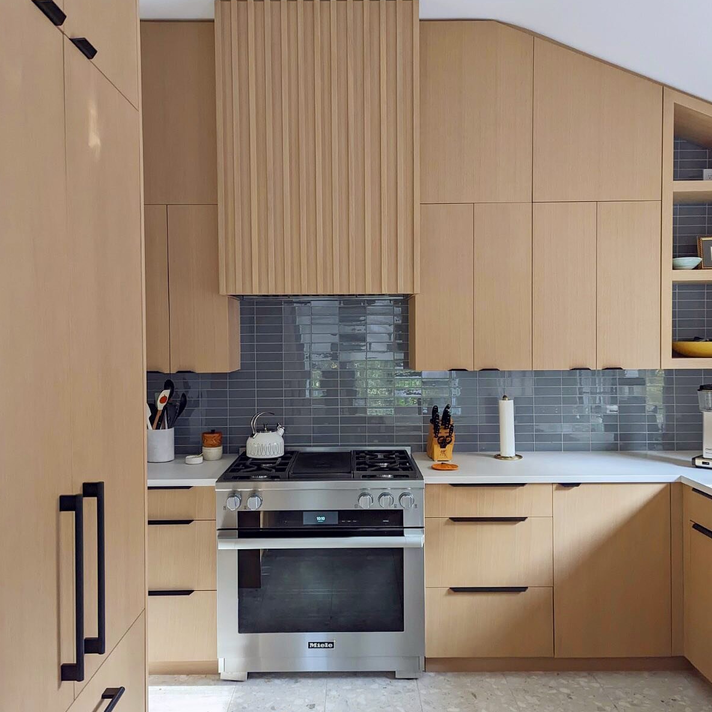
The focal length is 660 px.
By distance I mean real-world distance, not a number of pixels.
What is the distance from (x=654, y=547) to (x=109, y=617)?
236 cm

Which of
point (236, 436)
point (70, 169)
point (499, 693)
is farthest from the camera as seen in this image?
point (236, 436)

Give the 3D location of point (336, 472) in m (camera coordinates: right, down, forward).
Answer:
(-0.08, 0.51, 2.90)

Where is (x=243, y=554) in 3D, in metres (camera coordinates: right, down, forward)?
(-0.48, 0.85, 2.79)

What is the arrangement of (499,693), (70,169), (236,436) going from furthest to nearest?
1. (236,436)
2. (499,693)
3. (70,169)

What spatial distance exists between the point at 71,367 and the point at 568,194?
8.29ft

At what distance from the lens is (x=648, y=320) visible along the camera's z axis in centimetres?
304

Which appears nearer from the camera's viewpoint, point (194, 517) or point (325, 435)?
point (194, 517)

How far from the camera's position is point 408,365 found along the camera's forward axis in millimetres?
3408

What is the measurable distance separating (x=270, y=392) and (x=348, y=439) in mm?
474

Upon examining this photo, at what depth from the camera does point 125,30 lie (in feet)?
4.69

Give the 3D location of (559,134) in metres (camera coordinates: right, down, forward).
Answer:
(0.94, -1.02, 3.02)

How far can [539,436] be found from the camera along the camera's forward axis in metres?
3.40

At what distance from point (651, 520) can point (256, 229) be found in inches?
84.4

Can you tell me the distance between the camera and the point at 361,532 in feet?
9.17

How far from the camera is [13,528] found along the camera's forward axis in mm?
916

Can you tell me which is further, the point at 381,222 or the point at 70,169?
the point at 381,222

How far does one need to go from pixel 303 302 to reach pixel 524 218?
3.82 ft

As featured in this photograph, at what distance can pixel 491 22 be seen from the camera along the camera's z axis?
3.00m

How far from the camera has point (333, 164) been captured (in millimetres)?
2980

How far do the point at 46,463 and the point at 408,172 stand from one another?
2.33 metres

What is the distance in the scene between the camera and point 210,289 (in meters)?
3.02

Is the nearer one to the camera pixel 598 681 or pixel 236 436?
pixel 598 681
